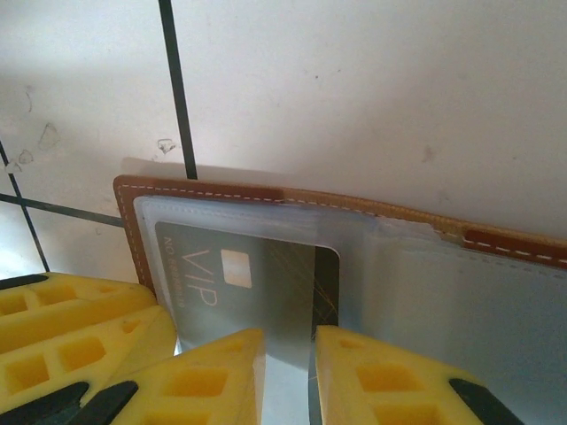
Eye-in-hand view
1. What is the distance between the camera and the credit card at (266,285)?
9.2 cm.
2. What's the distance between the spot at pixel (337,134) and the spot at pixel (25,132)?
12.3 cm.
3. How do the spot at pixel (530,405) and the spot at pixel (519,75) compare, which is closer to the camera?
The spot at pixel (519,75).
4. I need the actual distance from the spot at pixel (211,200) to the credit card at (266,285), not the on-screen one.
2.7 cm.
